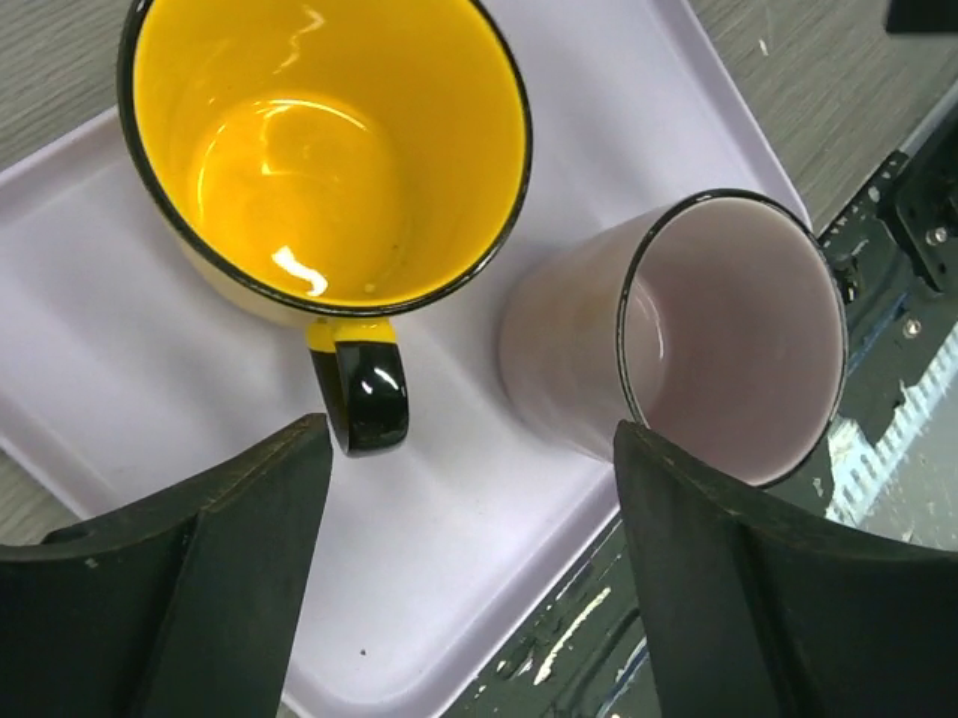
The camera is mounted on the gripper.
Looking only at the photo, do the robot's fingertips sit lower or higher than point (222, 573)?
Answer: higher
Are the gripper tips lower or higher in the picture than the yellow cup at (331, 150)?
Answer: lower
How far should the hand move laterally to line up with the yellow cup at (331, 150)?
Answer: 1.9 in left
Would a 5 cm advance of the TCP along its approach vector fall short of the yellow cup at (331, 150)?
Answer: yes
